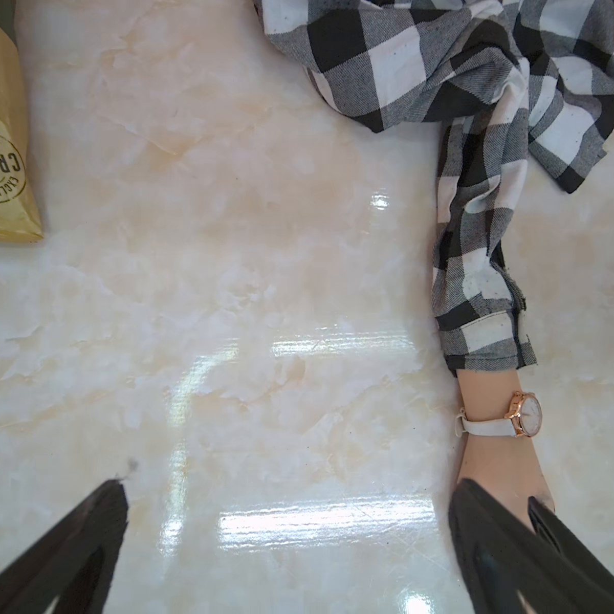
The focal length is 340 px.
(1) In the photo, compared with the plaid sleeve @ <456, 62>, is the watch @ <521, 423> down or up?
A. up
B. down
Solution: B
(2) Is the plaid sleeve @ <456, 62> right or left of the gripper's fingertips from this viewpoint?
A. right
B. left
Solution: A
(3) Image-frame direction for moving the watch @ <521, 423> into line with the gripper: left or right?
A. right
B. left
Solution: B
